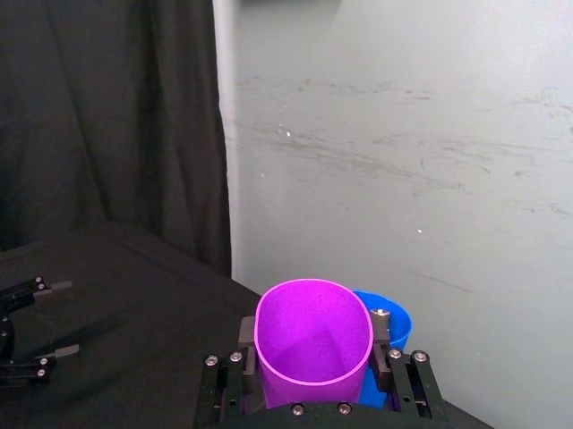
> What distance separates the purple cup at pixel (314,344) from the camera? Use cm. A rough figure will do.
About 17 cm from the camera.
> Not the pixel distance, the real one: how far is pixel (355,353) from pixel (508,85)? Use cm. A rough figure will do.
It comes to 50 cm.
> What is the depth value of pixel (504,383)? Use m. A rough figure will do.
It's roughly 0.64 m from the lens.
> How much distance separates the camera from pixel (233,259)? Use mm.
It's roughly 1089 mm from the lens.
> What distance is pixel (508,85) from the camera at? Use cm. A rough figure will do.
I'd say 49 cm.
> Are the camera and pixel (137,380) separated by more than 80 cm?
no
